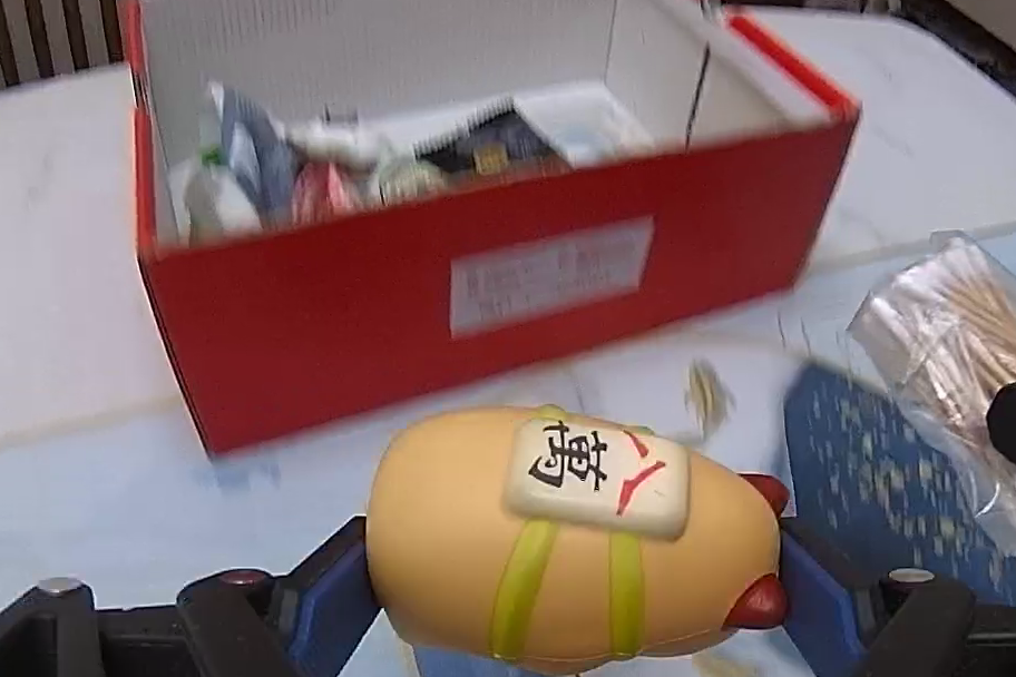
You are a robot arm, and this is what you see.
What is the real-world size of the yellow egg-shaped toy at <544, 538> at its longest in cm? A rough figure will do.
7 cm
What depth does the camera see the yellow egg-shaped toy at <544, 538> at in cm? A rough figure will do.
12 cm
